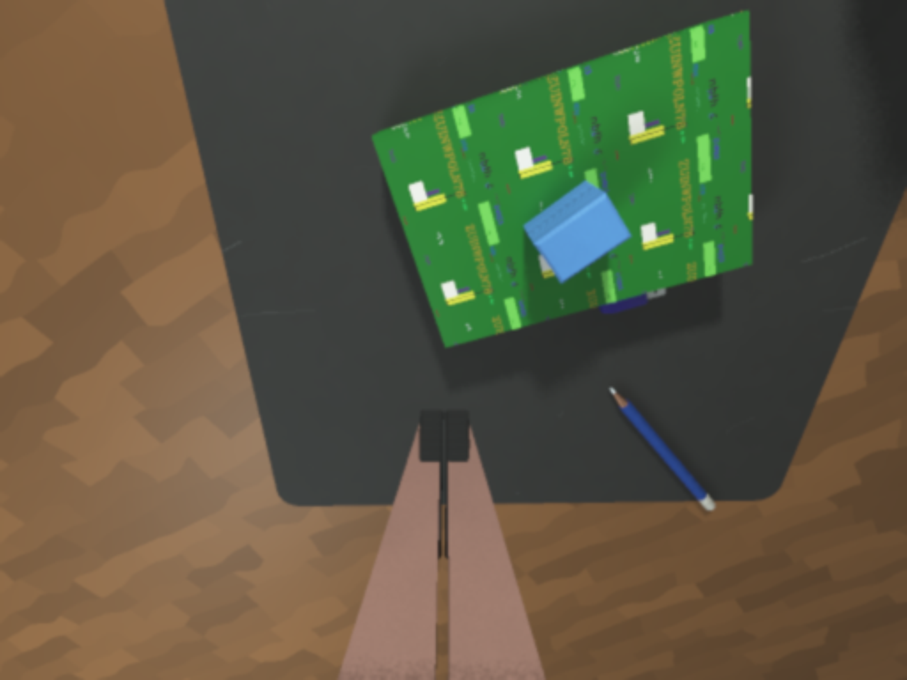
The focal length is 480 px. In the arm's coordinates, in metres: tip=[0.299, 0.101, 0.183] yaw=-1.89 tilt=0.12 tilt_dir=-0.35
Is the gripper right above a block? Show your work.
Block: at (576, 231)
Where the gripper would land: (445, 264)
Offset right in the image ≈ 0.058 m
Offset up in the image ≈ 0.029 m
Image right, in the arm's axes = (cos(yaw), sin(yaw)) = (cos(-1.89), sin(-1.89)) = (-0.314, -0.949)
Image up, in the arm's axes = (-sin(yaw), cos(yaw)) = (0.949, -0.314)
Move = offset right · image right + offset up · image up = 0.058 · (-0.314, -0.949) + 0.029 · (0.949, -0.314) = (0.009, -0.064) m
New position = tip + move = (0.299, 0.101) + (0.009, -0.064) = (0.308, 0.037) m
Distance to move = √(0.009² + (-0.064)²) = 0.065 m
Lined up (within 0.02 m)? 0.065 ≥ 0.02, so no
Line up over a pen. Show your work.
Pen: at (663, 450)
Where the gripper would land: (445, 264)
Offset right in the image ≈ 0.162 m
Offset up in the image ≈ -0.148 m
Image right, in the arm's axes = (cos(yaw), sin(yaw)) = (cos(-1.89), sin(-1.89)) = (-0.314, -0.949)
Image up, in the arm's axes = (-sin(yaw), cos(yaw)) = (0.949, -0.314)
Move = offset right · image right + offset up · image up = 0.162 · (-0.314, -0.949) + (-0.148) · (0.949, -0.314) = (-0.191, -0.107) m
New position = tip + move = (0.299, 0.101) + (-0.191, -0.107) = (0.108, -0.006) m
Distance to move = √((-0.191)² + (-0.107)²) = 0.219 m
Lined up before moving (within 0.02 m)? 0.219 ≥ 0.02, so no
